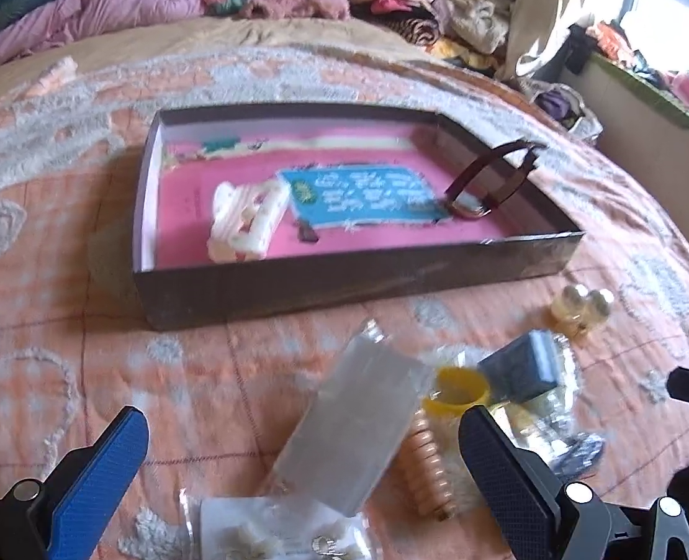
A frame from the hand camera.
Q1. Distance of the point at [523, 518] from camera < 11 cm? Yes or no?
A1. yes

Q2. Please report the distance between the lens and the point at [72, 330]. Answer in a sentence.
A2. The depth is 16.0 cm.

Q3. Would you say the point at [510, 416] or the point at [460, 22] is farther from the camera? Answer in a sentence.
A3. The point at [460, 22] is further away.

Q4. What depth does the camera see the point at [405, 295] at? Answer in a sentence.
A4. The depth is 22.1 cm.

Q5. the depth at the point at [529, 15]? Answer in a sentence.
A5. I'd say 132.0 cm.

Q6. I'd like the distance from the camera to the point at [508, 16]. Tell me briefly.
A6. About 139.4 cm.

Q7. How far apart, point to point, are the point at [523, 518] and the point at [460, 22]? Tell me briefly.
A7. Around 188.3 cm, point to point.

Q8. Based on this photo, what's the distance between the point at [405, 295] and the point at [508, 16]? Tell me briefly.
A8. About 190.5 cm, straight-line.

